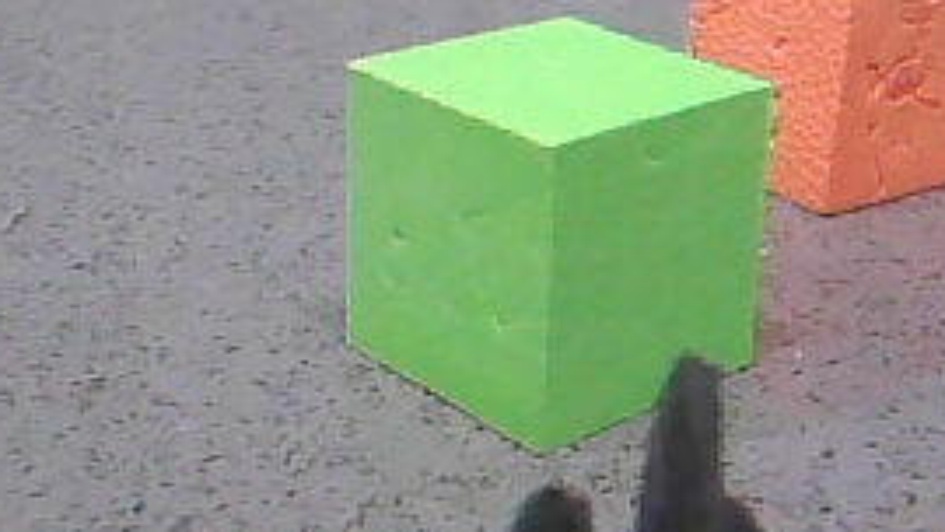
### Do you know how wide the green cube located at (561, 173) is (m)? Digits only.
0.08

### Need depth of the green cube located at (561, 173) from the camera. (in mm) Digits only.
298

